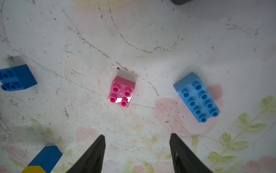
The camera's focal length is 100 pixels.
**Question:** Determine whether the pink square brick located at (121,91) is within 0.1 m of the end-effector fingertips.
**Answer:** yes

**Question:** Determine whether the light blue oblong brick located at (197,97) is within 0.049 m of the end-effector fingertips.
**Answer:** no

